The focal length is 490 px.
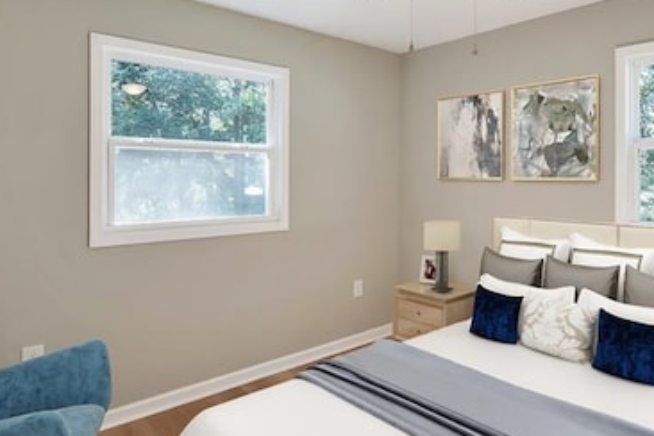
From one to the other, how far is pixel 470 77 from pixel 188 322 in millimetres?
2721

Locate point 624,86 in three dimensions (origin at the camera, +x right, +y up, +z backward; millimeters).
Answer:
(1890, 826, -2805)

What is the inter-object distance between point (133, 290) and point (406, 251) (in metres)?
2.26

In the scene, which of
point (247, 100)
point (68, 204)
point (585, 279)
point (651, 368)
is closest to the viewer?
point (651, 368)

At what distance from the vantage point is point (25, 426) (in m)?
2.01

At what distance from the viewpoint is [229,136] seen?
11.9 feet

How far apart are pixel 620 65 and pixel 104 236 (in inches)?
130

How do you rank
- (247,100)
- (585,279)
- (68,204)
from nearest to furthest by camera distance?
1. (585,279)
2. (68,204)
3. (247,100)

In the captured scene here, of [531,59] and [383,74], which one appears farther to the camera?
[383,74]

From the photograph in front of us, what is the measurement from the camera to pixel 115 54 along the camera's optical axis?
3069mm

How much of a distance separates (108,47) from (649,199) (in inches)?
134

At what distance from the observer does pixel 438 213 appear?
4171mm

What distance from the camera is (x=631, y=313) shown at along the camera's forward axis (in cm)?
214

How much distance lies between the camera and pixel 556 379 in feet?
7.01

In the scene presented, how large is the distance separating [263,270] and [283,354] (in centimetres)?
67

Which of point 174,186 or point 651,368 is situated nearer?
point 651,368

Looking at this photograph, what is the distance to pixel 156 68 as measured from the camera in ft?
10.7

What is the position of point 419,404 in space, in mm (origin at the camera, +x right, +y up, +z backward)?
(367, -706, -1969)

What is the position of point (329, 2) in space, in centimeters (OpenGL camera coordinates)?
(2, 143, -315)

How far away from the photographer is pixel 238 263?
145 inches

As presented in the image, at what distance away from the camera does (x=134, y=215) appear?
3284 mm

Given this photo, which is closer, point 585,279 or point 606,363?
point 606,363

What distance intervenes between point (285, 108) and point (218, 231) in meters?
1.02
